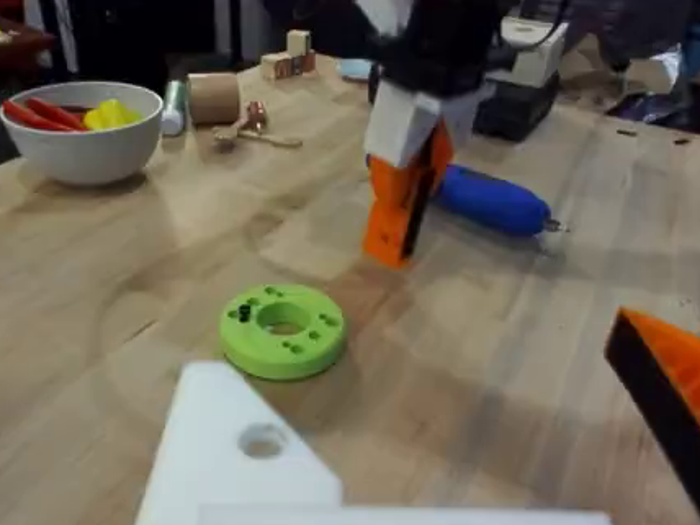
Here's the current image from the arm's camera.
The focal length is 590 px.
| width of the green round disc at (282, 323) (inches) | 3 |
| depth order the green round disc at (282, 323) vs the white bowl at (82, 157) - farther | white bowl |
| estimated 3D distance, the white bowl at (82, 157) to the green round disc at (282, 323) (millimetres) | 272 |
